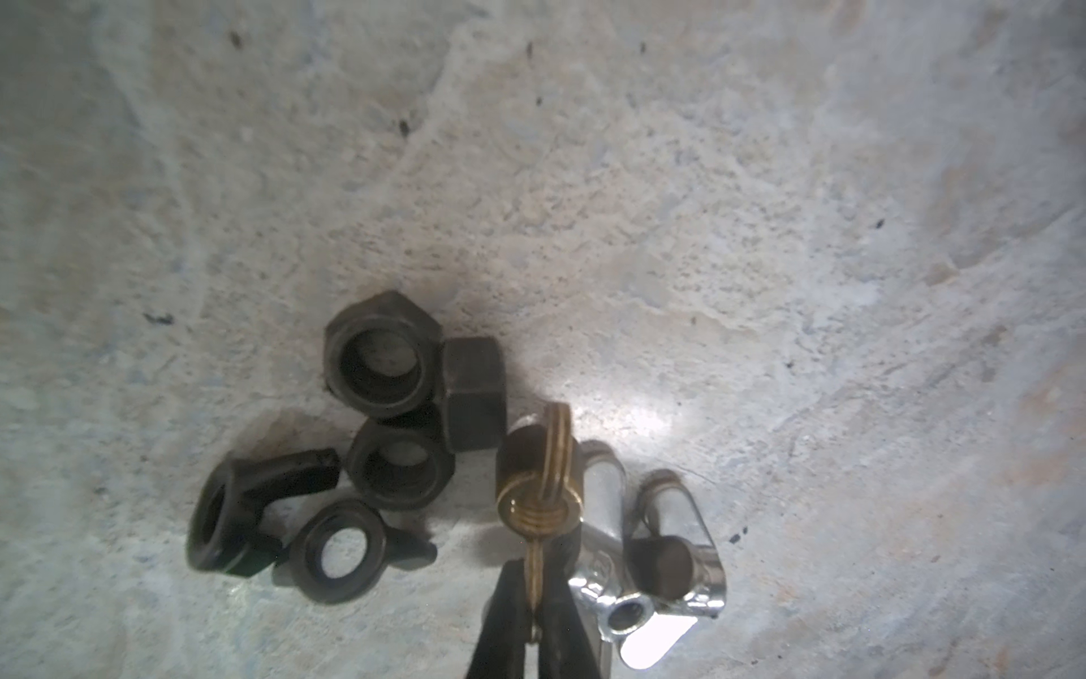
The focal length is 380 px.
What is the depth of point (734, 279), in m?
0.092
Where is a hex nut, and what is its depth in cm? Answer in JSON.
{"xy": [382, 394], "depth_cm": 7.7}
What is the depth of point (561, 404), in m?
0.094
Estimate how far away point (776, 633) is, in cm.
15.5
